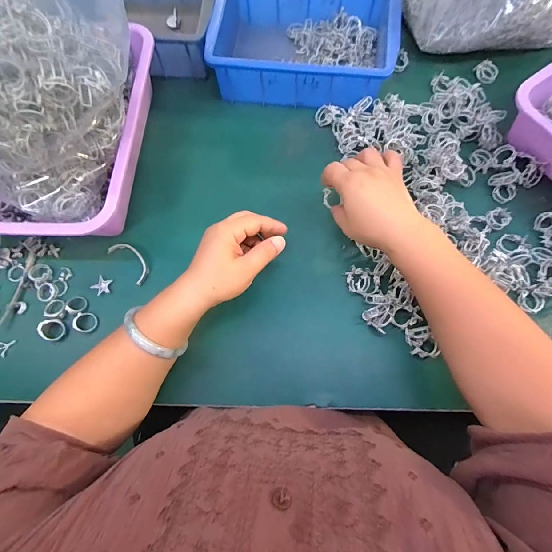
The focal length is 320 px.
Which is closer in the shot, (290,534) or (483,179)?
(290,534)

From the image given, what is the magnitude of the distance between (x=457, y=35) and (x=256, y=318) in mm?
469

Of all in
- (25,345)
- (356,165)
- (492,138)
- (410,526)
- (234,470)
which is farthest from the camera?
(492,138)

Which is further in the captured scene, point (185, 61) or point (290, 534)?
point (185, 61)

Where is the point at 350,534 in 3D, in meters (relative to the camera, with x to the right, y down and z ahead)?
(0.045, 0.157, 0.193)

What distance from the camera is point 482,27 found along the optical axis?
42.0cm

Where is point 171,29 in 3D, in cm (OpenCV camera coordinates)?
(-16.9, -39.8, 51.2)

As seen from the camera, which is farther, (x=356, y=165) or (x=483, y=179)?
(x=483, y=179)

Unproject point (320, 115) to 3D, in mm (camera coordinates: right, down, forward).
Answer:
(63, -226, 447)

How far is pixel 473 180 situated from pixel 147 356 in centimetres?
44.1

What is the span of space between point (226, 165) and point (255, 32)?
0.818 feet

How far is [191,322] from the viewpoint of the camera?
30.7cm

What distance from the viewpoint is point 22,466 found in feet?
0.77

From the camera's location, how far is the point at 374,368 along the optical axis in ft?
1.17

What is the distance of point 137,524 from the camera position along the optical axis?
0.19 m

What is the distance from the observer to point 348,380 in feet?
1.16

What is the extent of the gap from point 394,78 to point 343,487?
20.58 inches

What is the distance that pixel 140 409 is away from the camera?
0.32 m

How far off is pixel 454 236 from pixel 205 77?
422mm

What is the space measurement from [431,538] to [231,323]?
26.4cm

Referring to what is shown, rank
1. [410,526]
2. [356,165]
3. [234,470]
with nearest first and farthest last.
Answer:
[410,526]
[234,470]
[356,165]

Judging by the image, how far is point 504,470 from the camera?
0.22 m

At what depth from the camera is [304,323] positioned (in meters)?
0.37
